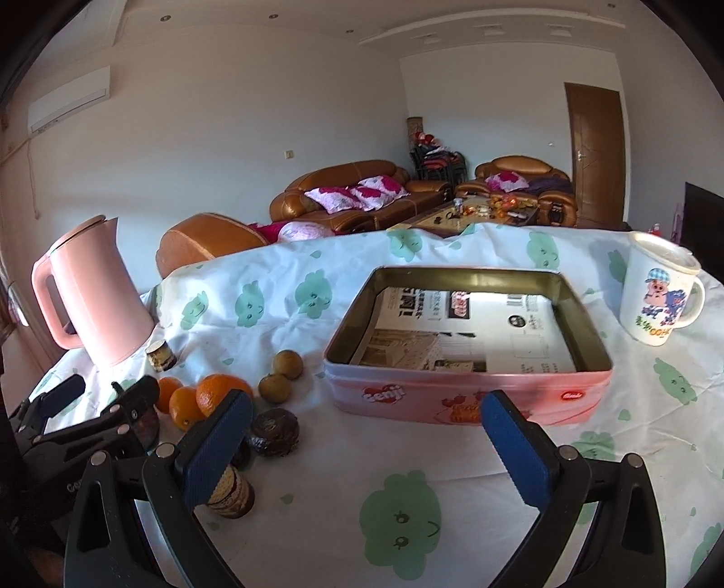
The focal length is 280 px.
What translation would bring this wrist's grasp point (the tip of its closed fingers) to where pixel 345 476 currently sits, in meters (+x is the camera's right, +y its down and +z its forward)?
(-0.013, 0.065, 0.020)

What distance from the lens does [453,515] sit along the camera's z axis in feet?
0.38

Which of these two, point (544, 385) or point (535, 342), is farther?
point (535, 342)

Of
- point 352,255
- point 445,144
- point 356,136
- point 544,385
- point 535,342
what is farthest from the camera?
point 445,144

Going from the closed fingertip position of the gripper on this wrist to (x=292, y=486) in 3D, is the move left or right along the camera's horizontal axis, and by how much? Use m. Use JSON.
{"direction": "left", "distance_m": 0.047}

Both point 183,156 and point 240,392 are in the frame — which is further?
point 183,156

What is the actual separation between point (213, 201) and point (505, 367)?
8.428 ft

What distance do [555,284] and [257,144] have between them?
281.4cm

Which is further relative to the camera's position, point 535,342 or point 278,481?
point 535,342

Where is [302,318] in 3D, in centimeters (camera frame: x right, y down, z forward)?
(-7.0, 0.8, 30.6)

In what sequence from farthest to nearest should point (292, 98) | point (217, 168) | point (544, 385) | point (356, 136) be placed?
point (356, 136) → point (292, 98) → point (217, 168) → point (544, 385)

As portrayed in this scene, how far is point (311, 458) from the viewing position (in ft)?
0.54

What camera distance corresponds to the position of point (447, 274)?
0.903 feet

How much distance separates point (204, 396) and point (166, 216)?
235.0 cm

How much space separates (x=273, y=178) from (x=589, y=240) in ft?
9.17

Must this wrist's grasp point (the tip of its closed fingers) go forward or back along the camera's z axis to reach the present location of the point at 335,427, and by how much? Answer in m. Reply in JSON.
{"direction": "forward", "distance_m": 0.056}

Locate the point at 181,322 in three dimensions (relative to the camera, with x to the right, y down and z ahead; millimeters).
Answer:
(-257, 16, 327)

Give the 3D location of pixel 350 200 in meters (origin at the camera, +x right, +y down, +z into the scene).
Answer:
(-0.135, -0.986, 2.336)

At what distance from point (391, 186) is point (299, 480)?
3.15 metres

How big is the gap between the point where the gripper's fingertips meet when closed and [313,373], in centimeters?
11.7

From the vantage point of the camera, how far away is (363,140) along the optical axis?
10.488 ft

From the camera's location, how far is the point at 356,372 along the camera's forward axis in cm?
16.9

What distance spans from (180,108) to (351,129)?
2.15m

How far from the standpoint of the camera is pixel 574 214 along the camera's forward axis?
2337 millimetres

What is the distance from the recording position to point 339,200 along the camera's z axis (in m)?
2.30

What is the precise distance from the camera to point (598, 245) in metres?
0.26

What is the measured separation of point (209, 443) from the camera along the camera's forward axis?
68 millimetres
